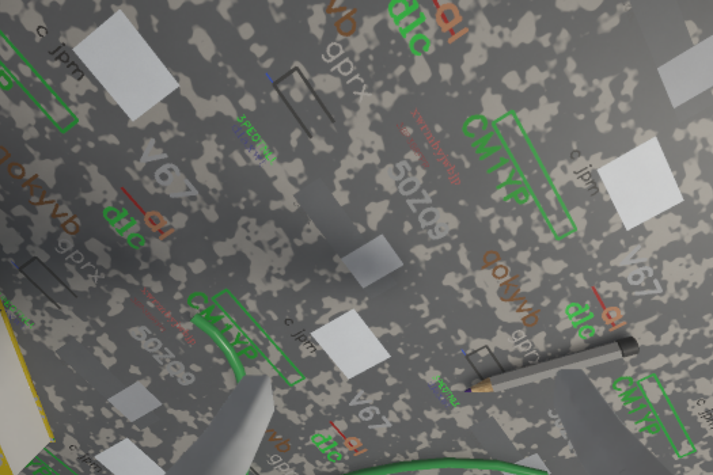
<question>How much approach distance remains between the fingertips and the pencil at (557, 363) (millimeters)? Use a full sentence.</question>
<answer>The forward offset of the pencil at (557, 363) from the gripper's fingertips along the tool axis is 79 millimeters.</answer>
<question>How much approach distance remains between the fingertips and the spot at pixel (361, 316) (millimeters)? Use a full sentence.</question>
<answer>The forward offset of the spot at pixel (361, 316) from the gripper's fingertips along the tool axis is 87 millimeters.</answer>
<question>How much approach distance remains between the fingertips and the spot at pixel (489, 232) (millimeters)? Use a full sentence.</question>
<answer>The forward offset of the spot at pixel (489, 232) from the gripper's fingertips along the tool axis is 83 millimeters.</answer>
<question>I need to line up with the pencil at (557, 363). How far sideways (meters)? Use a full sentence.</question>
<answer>The left/right displacement of the pencil at (557, 363) relative to the tool tip is 0.079 meters right.</answer>
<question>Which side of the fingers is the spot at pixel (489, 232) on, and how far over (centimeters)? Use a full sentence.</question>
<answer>To be in line with the spot at pixel (489, 232), the fingertips should slide 3.9 centimeters right.</answer>
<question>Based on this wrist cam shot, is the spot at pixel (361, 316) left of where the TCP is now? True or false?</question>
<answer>True.</answer>
